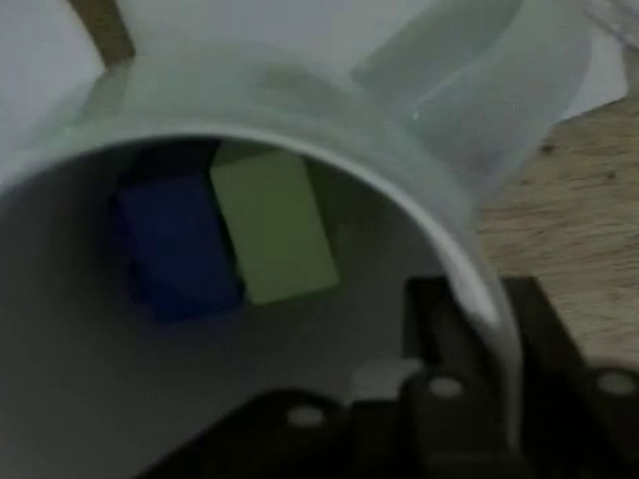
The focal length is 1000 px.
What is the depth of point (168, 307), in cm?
21.5
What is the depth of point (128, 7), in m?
0.297
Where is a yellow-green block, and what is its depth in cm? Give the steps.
Location: (277, 228)
Edges: (230, 235), (318, 209)
Size in the image = sqrt((318 - 230)^2 + (235 - 209)^2) = 92 px
Physical size ≈ 1.9 cm
Distance from the camera = focal length * physical size / size in the image = 1000 * 1.9 / 92 = 20.7 cm
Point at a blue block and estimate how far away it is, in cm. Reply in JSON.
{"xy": [179, 248], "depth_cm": 21.0}
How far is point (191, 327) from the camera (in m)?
0.232
